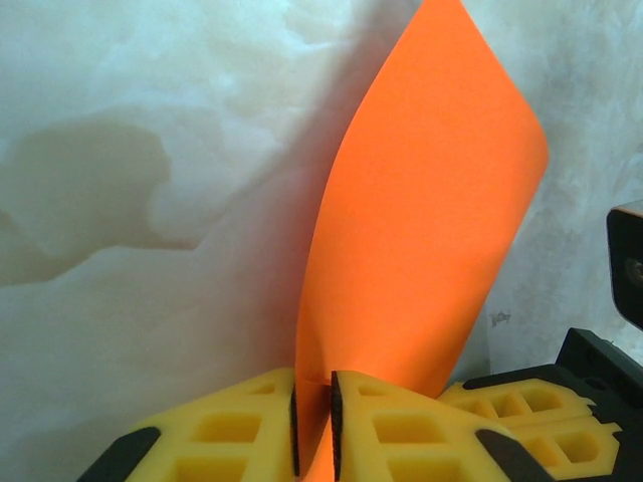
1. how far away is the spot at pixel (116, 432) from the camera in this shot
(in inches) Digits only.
3.2
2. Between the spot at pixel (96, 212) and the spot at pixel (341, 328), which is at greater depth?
spot at pixel (341, 328)
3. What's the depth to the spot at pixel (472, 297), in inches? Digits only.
5.7
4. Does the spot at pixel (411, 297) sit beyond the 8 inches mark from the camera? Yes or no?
No
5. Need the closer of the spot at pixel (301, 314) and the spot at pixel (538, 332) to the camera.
spot at pixel (301, 314)
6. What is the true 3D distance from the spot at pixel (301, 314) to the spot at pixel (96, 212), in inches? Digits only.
2.0
